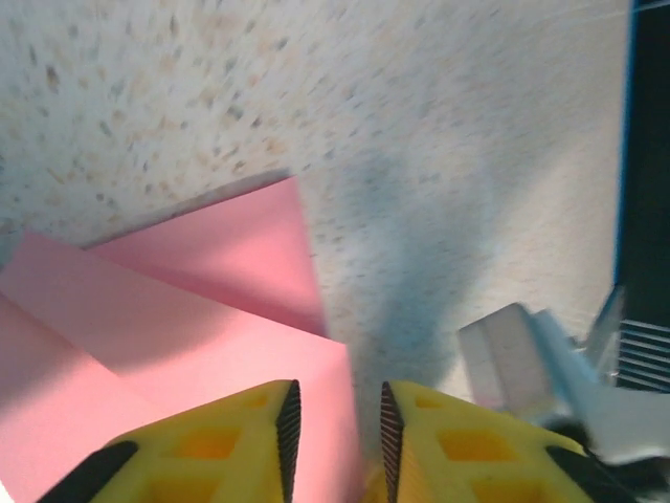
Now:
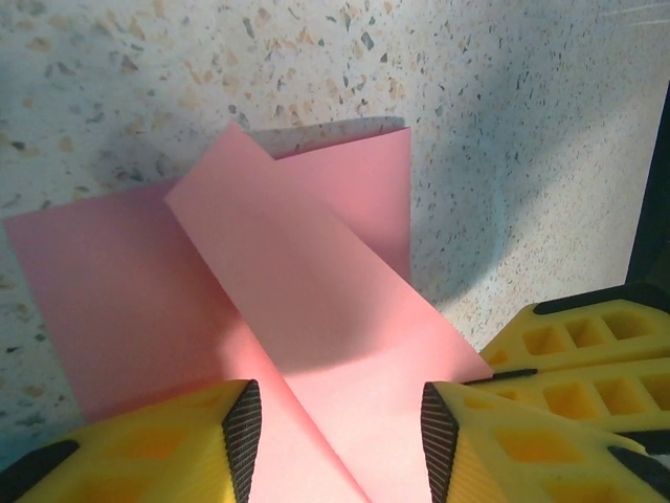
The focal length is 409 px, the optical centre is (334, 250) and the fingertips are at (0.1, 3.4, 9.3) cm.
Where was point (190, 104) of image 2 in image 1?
[56, 201]
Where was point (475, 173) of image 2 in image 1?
[387, 200]
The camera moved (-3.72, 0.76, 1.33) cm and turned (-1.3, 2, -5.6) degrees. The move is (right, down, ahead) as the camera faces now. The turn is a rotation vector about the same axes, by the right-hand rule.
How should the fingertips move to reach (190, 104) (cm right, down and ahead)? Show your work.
Match in image 1: (56, 201)
Lens distortion: small
Corrected for the turn = (56, 201) rotated by (1.3, -2, 5.6) degrees = (40, 162)
Shift in x = 40 - 190 = -150 px
Pixels from centre = 40 - 334 = -294 px
Depth = (focal length * move right - pixels from centre * move ahead) / shift = (409 * (-3.72) - (-294) * 1.33) / (-150) = (-1521.48 - (-391.02)) / (-150) = -1130.46 / (-150) = 7.5 cm
Right of the camera = (x - centre x) * depth / focal length = (190 - 334) * 7.5 / 409 = -2.6 cm
Down from the camera = (y - centre y) * depth / focal length = (104 - 250) * 7.5 / 409 = -2.7 cm
Offset = (right, down, depth) - fingertips = (-2.6, -2.7, 7.5) - (0.1, 3.4, 9.3) = (-2.7, -6.1, -1.8) cm
Between the fingers? no
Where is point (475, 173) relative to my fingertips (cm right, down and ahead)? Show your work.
Match in image 1: (387, 200)
Lens distortion: small
Corrected for the turn = (387, 200) rotated by (1.3, -2, 5.6) degrees = (378, 196)
Shift in x = 378 - 475 = -97 px
Pixels from centre = 378 - 334 = 44 px
Depth = (focal length * move right - pixels from centre * move ahead) / shift = (409 * (-3.72) - 44 * 1.33) / (-97) = (-1521.48 - 58.52) / (-97) = -1580 / (-97) = 16.3 cm
Right of the camera = (x - centre x) * depth / focal length = (475 - 334) * 16.3 / 409 = 5.6 cm
Down from the camera = (y - centre y) * depth / focal length = (173 - 250) * 16.3 / 409 = -3.1 cm
Offset = (right, down, depth) - fingertips = (5.6, -3.1, 16.3) - (0.1, 3.4, 9.3) = (5.5, -6.5, 7.0) cm
Between the fingers? no
